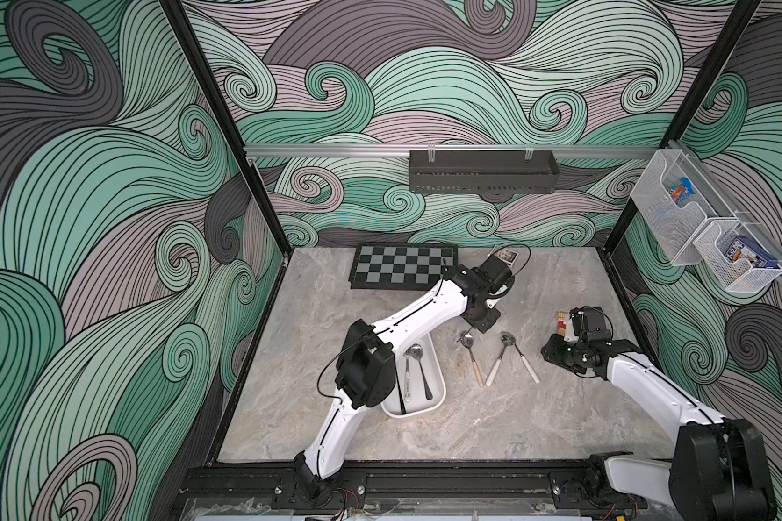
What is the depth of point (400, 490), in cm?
76.1
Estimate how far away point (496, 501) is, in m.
0.735
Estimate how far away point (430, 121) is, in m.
0.911
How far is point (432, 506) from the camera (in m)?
0.738
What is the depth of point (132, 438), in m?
0.637
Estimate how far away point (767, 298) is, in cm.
68.9
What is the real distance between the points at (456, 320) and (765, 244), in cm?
72.0
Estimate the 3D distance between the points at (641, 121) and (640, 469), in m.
0.863
